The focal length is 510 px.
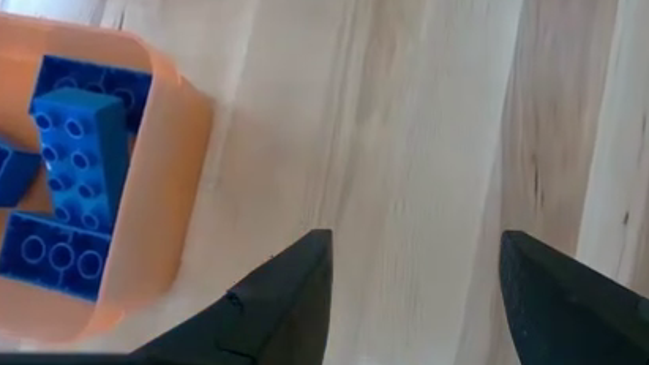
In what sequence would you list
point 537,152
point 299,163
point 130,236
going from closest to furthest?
point 130,236 → point 537,152 → point 299,163

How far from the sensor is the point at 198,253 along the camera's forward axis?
0.275m

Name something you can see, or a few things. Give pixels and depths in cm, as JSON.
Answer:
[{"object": "orange bin", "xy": [177, 179], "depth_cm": 24.9}]

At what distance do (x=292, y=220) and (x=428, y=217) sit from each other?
0.069m

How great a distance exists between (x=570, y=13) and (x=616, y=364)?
8.58 inches

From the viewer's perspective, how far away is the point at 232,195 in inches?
10.72

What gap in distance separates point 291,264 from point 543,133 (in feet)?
0.620

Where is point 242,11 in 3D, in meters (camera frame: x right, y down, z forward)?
(-0.043, -0.092, 0.277)

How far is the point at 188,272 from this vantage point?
0.275 meters

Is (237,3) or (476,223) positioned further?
(237,3)

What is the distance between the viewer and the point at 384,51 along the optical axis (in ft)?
0.846

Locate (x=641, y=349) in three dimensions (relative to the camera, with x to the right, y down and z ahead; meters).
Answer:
(0.038, 0.020, 0.059)

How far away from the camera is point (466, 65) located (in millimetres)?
247

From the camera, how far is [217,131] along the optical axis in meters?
0.276

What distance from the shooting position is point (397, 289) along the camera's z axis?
25.0 cm

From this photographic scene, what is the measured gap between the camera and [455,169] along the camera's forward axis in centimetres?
24.6

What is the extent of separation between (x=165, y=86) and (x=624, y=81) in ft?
0.684

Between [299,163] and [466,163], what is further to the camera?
[299,163]
